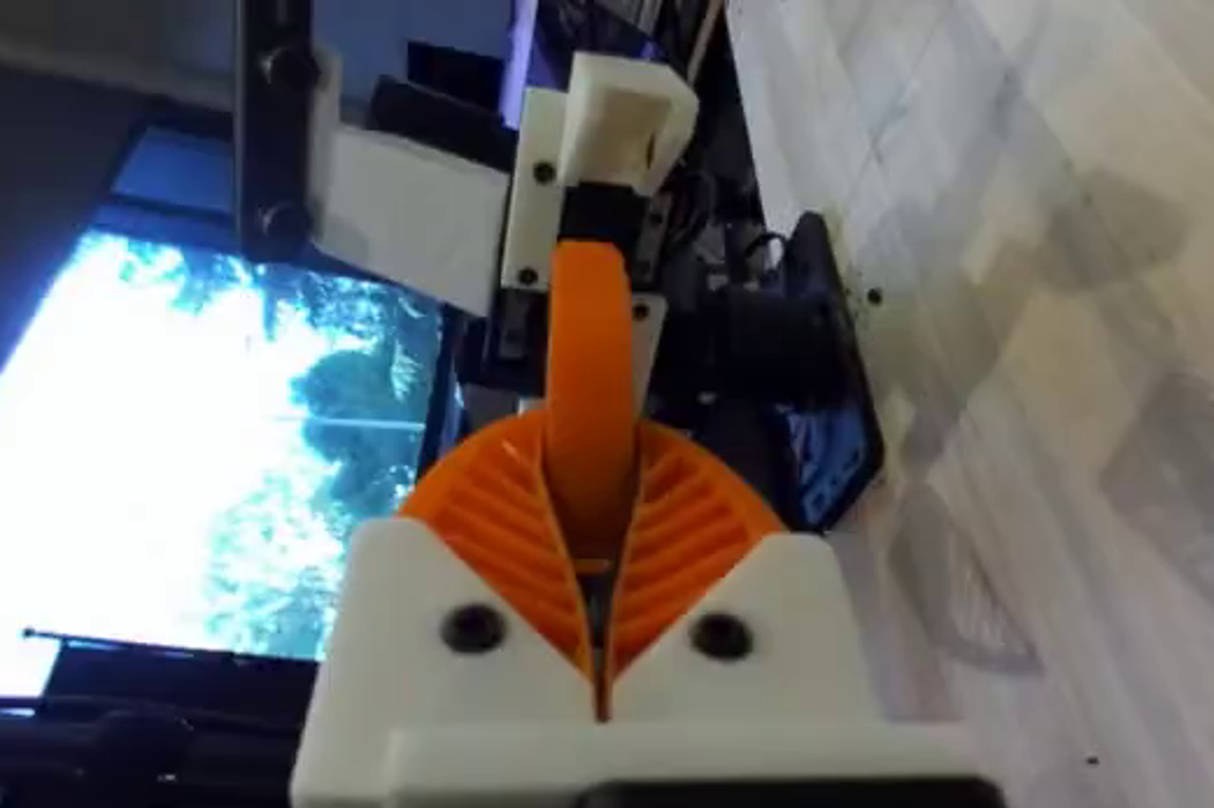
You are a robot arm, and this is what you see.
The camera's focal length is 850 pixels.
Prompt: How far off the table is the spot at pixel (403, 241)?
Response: 236 mm.

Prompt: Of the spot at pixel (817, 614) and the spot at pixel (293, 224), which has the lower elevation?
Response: The spot at pixel (817, 614).

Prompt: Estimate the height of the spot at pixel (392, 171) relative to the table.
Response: 245 mm.

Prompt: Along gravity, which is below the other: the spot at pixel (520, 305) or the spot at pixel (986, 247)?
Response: The spot at pixel (986, 247).

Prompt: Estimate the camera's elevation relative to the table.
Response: 200 mm.

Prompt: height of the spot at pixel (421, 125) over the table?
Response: 239 mm.

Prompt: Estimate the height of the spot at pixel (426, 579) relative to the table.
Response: 201 mm.

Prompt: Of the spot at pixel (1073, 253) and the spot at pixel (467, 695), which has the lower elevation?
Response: The spot at pixel (1073, 253).

